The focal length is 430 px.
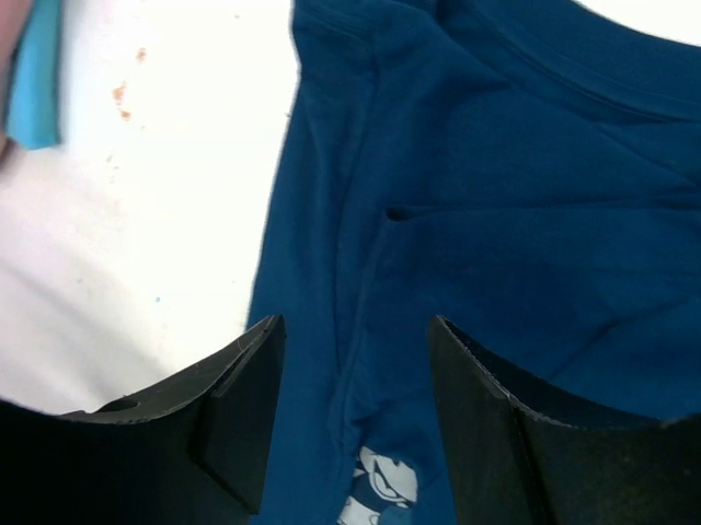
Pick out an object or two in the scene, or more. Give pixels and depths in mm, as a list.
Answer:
- navy t-shirt [526,251]: 184 mm

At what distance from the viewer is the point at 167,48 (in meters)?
0.24

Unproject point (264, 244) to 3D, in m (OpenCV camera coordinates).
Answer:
(-0.052, -0.014, 0.235)

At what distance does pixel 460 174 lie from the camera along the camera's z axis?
7.37 inches

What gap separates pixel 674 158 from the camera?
0.518 ft

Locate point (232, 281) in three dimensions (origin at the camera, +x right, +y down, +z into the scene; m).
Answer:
(-0.076, 0.007, 0.260)

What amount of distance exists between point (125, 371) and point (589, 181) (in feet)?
1.07

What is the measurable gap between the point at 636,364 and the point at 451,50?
14.8cm

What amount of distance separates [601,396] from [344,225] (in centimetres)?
13.6

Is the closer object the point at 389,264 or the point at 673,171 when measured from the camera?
the point at 673,171

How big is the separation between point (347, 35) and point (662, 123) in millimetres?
128

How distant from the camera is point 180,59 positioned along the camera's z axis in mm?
237

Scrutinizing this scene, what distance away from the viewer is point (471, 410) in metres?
0.09

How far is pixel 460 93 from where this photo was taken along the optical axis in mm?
178

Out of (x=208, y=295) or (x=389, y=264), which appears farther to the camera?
(x=208, y=295)

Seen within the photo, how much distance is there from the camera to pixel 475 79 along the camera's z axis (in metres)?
0.17

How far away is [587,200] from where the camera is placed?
171 mm

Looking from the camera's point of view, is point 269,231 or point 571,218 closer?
point 571,218
